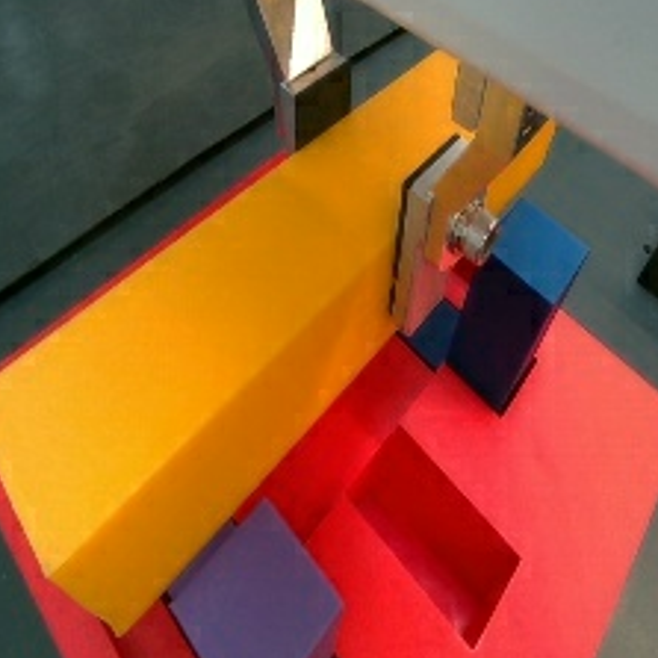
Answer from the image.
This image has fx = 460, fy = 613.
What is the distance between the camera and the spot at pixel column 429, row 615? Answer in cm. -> ~16.1 cm
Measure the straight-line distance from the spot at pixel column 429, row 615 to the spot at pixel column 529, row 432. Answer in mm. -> ~76 mm
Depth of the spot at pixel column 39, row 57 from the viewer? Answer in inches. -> ~11.1 in
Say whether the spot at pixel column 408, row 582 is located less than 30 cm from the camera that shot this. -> yes
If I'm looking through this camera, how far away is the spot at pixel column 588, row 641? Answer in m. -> ~0.159 m
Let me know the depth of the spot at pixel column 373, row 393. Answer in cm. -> ~21.5 cm
